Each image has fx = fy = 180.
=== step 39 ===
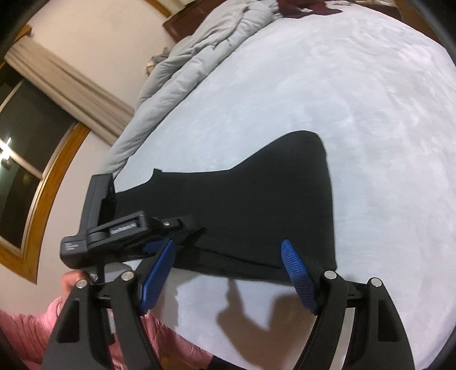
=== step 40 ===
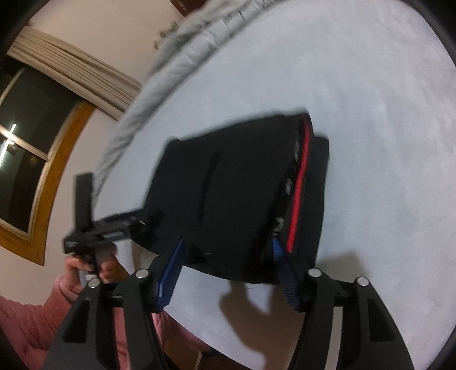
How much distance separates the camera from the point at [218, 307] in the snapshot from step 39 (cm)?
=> 19.2 centimeters
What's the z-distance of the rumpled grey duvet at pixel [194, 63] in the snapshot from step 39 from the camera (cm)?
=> 70.5 centimeters
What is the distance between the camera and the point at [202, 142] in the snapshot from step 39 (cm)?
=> 41.4 centimeters
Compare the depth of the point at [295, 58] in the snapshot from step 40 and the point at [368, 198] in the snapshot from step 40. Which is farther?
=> the point at [295, 58] in the snapshot from step 40
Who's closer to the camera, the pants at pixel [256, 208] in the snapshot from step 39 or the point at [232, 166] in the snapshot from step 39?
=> the pants at pixel [256, 208] in the snapshot from step 39
